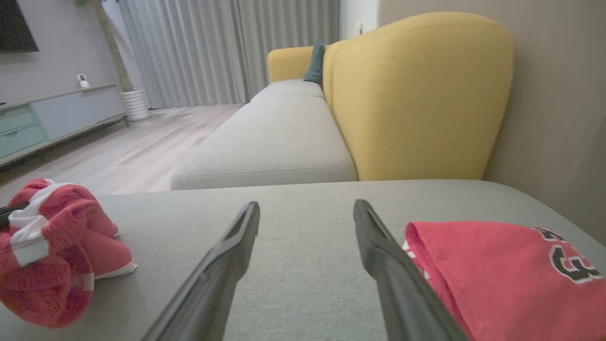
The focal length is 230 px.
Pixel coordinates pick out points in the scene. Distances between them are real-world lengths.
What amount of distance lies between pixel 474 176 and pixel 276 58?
2.603 meters

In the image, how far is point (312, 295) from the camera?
0.256 meters

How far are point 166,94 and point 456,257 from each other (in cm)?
446.7

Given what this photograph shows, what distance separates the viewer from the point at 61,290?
209 mm

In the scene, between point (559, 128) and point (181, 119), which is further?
point (181, 119)

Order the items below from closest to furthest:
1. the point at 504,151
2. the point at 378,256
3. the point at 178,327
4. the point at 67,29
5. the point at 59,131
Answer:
1. the point at 178,327
2. the point at 378,256
3. the point at 504,151
4. the point at 59,131
5. the point at 67,29

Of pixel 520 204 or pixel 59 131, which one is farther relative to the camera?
pixel 59 131

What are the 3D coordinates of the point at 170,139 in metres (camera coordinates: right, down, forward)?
(-1.265, -0.485, 2.215)

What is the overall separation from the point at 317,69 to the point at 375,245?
8.219ft

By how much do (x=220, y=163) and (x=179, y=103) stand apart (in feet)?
12.355

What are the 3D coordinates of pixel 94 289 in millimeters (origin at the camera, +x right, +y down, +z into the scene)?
(-262, 126, 283)

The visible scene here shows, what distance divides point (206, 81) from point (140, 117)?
3.686 feet

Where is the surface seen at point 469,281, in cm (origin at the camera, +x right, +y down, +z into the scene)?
(15.1, 8.3, 20.6)

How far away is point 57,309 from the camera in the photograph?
8.07 inches

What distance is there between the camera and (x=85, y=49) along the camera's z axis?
259.2 centimetres

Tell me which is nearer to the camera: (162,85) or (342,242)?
(342,242)

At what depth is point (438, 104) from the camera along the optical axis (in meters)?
0.502

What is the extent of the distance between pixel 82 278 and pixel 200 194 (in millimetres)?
270

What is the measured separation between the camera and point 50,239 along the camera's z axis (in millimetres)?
201

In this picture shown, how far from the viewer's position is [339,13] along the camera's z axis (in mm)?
3150

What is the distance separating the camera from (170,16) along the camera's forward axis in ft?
10.424

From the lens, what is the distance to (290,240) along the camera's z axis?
32.9 centimetres

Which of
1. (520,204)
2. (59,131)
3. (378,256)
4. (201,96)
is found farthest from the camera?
(201,96)
